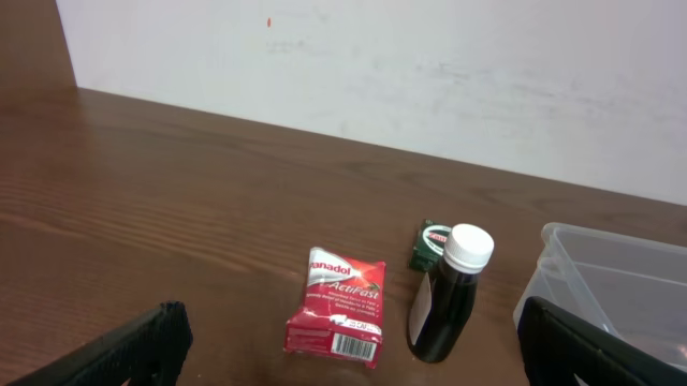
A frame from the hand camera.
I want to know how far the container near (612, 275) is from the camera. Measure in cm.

Somewhere near 28 centimeters.

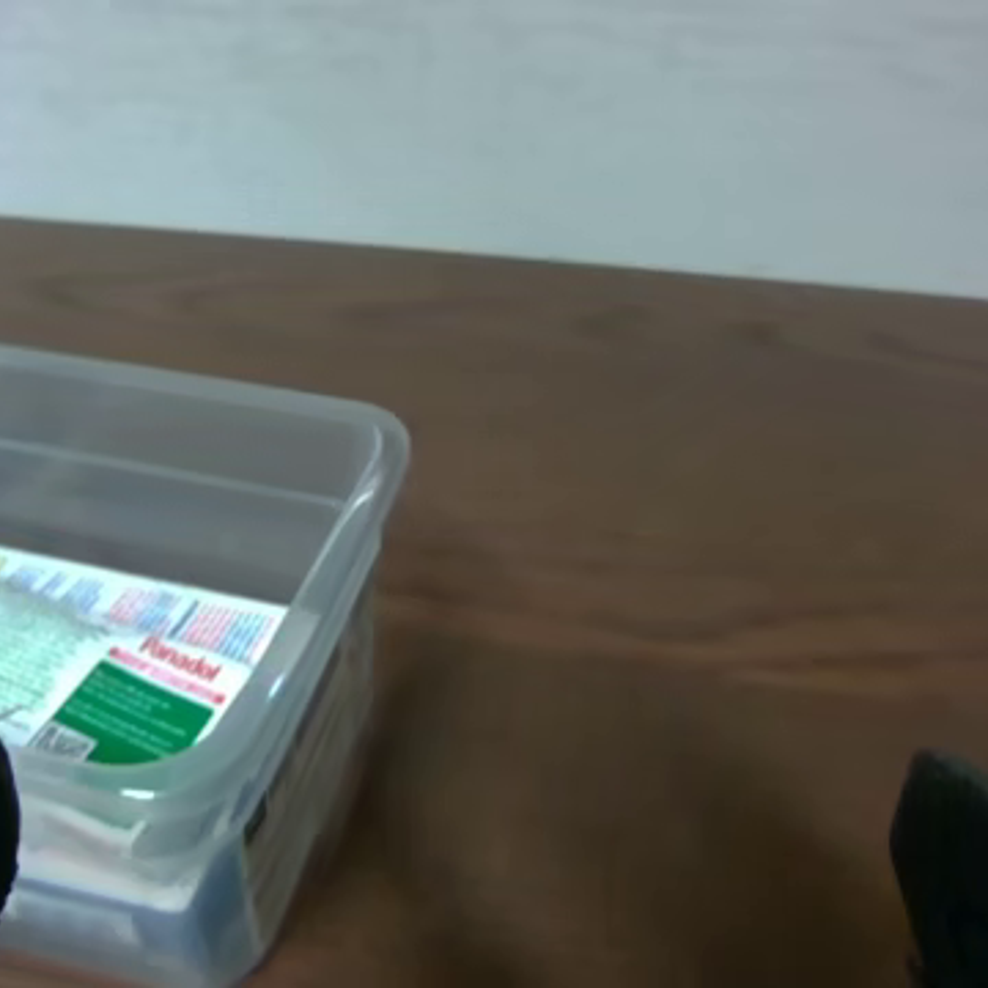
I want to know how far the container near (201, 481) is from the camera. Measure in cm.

Somewhere near 27 centimeters.

